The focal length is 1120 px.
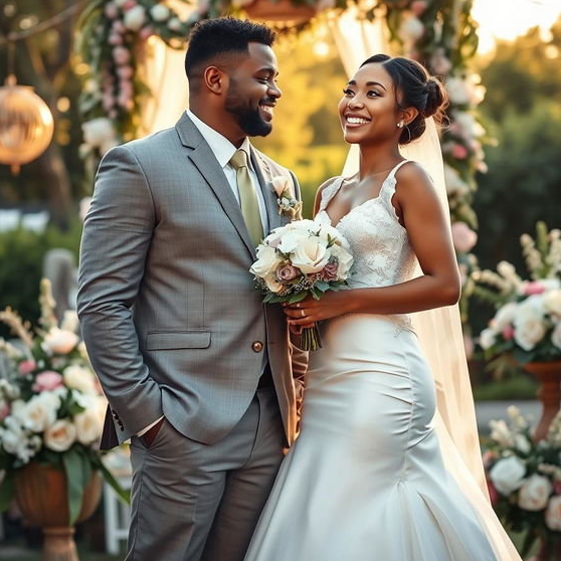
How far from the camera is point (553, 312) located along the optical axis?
6.04 meters

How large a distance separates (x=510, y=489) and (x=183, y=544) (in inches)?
98.3

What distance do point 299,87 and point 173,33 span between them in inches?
923

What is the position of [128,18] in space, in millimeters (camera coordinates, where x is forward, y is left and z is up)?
(6852, 936, 1609)

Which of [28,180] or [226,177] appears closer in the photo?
[226,177]

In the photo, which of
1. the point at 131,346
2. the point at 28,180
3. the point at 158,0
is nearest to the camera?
the point at 131,346

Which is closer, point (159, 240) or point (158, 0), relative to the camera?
point (159, 240)

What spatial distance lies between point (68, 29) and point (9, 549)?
1622 cm

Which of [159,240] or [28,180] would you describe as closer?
[159,240]

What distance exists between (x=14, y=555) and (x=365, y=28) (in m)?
3.89

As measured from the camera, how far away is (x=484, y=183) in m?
14.8

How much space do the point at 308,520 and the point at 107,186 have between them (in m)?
1.25

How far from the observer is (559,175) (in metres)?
14.7

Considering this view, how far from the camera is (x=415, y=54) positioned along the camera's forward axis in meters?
6.59

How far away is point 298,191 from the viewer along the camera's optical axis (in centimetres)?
409

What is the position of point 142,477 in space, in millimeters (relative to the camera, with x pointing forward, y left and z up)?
(3549, 438, -623)

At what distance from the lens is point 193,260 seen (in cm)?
352

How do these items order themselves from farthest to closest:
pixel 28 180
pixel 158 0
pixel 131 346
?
pixel 28 180, pixel 158 0, pixel 131 346

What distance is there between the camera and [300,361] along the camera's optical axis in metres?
4.08

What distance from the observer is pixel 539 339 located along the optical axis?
601 centimetres

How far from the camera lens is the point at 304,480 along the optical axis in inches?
145

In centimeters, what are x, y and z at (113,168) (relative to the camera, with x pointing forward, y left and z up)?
(352, 53, 35)

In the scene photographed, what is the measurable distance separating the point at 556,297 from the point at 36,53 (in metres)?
18.2
